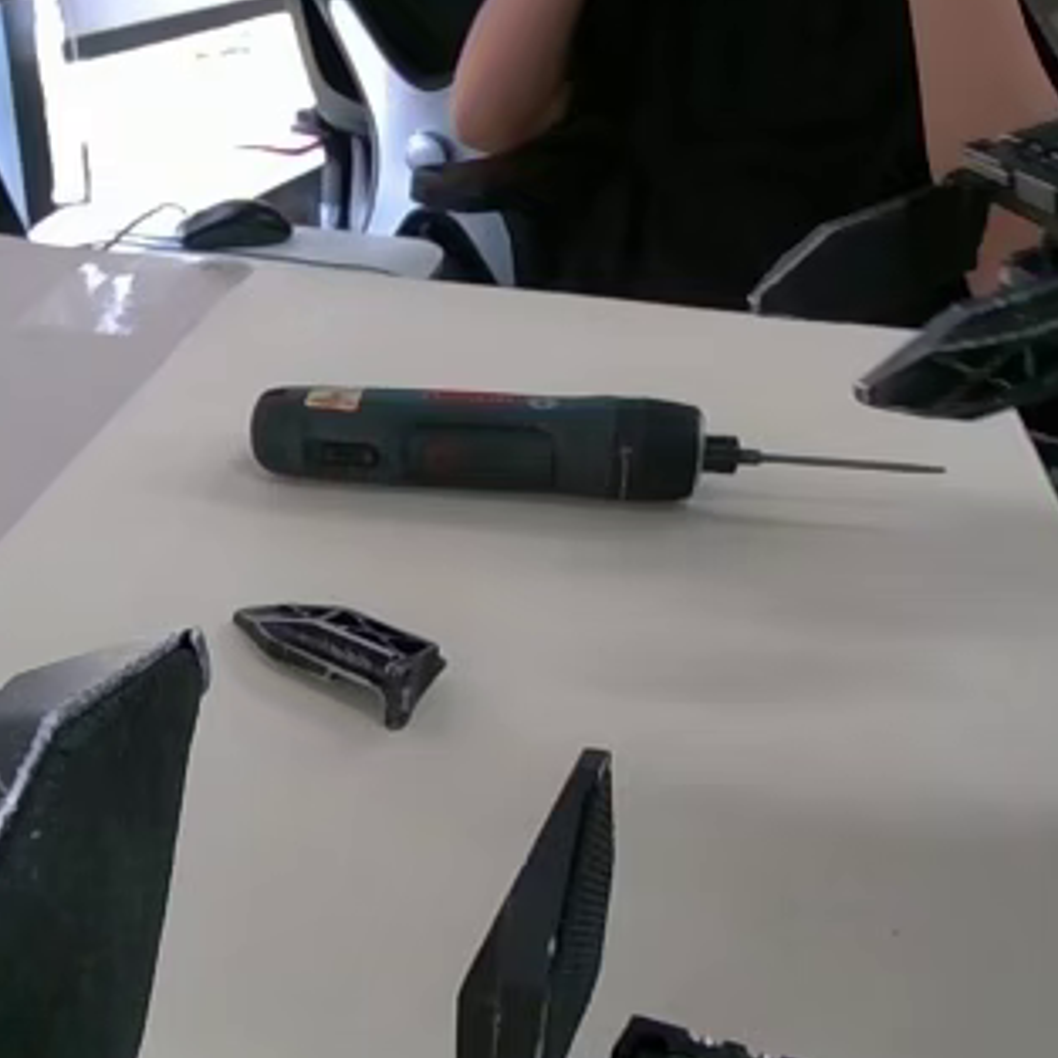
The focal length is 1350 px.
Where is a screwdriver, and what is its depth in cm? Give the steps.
Location: (637, 451)
Edges: (251, 424), (939, 470)
Span in pixels = sqrt((939 - 251)^2 + (470 - 424)^2) = 690 px
Real span: about 27.8 cm
Distance = focal length * real span / span in pixels = 1350 * 27.8 / 690 = 54.4 cm
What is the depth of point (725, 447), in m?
0.519
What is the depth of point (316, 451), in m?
0.505
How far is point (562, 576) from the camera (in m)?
0.468
